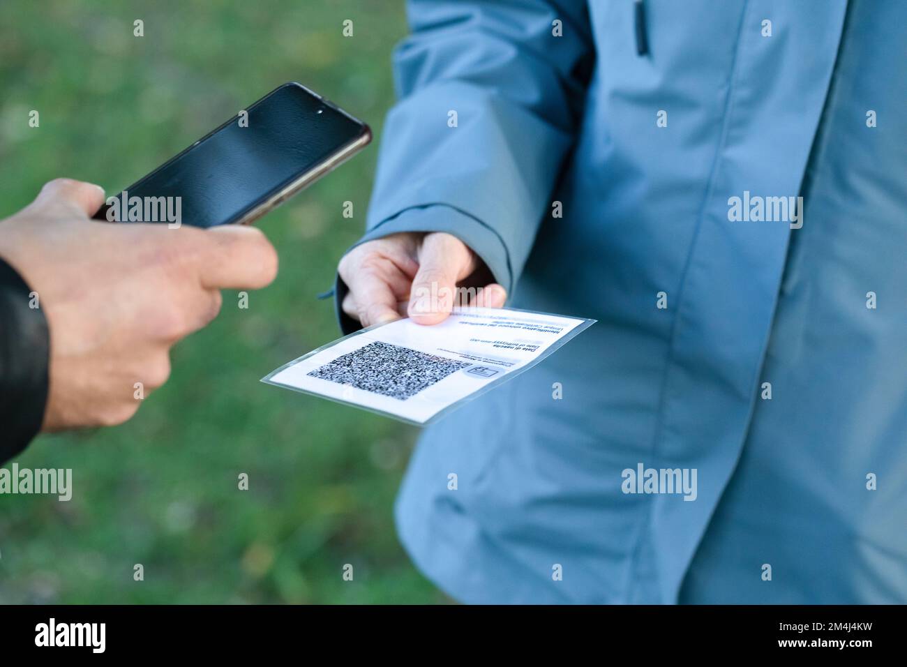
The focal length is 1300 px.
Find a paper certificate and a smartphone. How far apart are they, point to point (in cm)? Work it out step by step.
Paper certificate: at (427, 359), depth ~ 57.7 cm
Smartphone: at (244, 165), depth ~ 58.5 cm
Gap in the image plane ~ 12.0 cm
Depth gap = 58.5 - 57.7 = 0.8 cm
Total distance = sqrt(gap in the image plane**2 + depth gap**2) = sqrt(12.0**2 + 0.8**2) = 12.0 cm
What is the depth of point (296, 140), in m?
0.59
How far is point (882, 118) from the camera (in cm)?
56.3
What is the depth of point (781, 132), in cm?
57.8
